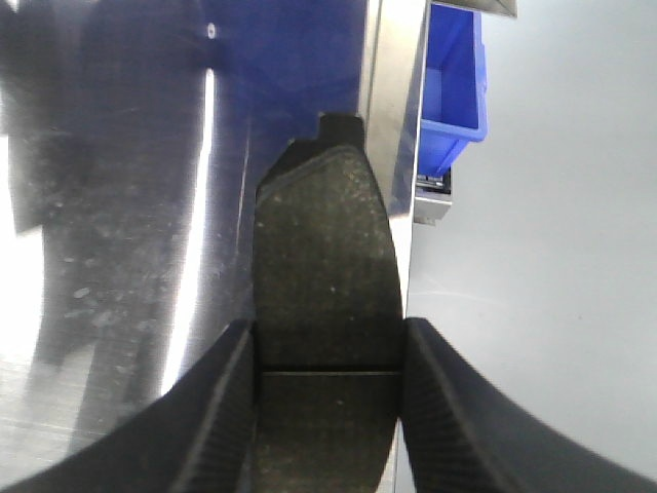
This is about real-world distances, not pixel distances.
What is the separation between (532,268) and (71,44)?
3.624 ft

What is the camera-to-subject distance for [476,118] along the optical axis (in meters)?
0.965

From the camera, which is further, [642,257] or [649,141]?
[649,141]

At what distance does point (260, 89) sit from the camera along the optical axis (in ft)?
1.376

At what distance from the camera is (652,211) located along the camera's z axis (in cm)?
133.3

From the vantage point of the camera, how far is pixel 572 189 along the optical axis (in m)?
1.348

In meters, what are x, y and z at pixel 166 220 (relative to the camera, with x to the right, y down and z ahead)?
(-0.114, -0.007, 0.361)

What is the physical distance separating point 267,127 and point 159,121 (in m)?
0.086

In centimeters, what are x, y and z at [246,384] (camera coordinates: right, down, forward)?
(-1.7, 3.3, 10.9)

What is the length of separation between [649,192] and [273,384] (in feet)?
4.976

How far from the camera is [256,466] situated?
0.399 ft

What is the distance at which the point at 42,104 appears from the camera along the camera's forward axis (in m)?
0.412

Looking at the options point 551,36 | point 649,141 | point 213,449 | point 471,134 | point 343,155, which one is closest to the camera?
point 213,449

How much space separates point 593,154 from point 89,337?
4.671 feet

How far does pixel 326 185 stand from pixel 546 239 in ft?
4.220

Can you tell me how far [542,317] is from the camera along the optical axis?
1.187 metres

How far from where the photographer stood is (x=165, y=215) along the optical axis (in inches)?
14.30

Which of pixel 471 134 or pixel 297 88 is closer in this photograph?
pixel 297 88

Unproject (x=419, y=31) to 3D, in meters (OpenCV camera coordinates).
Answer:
(0.081, -0.175, 0.449)

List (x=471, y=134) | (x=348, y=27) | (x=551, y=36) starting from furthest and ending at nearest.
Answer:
(x=551, y=36)
(x=471, y=134)
(x=348, y=27)

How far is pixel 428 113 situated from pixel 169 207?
0.936m

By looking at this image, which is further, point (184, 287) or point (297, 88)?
point (297, 88)

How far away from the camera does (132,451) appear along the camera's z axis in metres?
0.068
